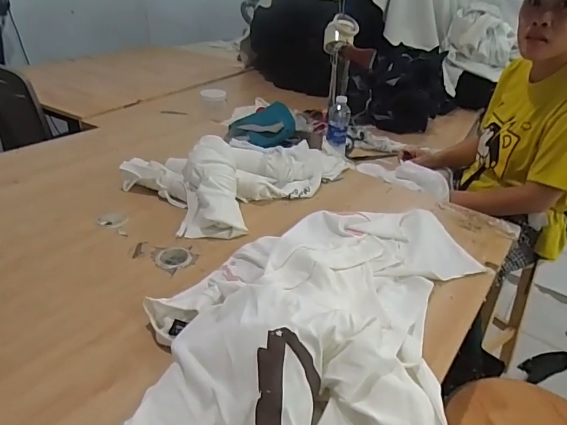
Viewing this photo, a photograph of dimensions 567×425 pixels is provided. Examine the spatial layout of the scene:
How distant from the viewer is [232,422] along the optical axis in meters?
0.475

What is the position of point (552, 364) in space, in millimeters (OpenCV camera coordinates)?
(1030, 583, 1605)

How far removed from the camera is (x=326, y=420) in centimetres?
49.3

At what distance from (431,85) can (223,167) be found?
1.121 meters

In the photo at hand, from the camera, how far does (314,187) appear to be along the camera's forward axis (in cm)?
104.5

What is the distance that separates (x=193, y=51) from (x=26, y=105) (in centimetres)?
105.8

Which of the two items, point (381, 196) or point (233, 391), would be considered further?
point (381, 196)

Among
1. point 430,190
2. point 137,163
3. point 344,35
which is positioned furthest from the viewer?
point 344,35

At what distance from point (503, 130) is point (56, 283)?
1.096 m

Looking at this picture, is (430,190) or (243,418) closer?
(243,418)

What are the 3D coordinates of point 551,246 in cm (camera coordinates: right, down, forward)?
(69.8, 8.8, 109.0)

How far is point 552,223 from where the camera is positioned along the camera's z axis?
3.532 feet

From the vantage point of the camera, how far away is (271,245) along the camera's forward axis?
801 millimetres

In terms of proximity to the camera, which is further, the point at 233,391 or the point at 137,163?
the point at 137,163

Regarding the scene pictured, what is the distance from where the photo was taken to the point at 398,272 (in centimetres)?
77.1

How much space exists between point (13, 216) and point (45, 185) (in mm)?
148

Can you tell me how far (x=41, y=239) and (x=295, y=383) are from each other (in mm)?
601

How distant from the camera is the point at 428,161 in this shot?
4.162 feet

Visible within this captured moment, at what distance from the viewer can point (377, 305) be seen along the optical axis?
67.9 cm

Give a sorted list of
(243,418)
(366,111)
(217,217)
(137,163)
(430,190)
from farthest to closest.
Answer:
(366,111)
(430,190)
(137,163)
(217,217)
(243,418)

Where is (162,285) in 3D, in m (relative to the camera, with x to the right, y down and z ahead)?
(-0.210, 0.127, 0.729)

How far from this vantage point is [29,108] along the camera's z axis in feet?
5.272

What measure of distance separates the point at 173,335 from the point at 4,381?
222mm
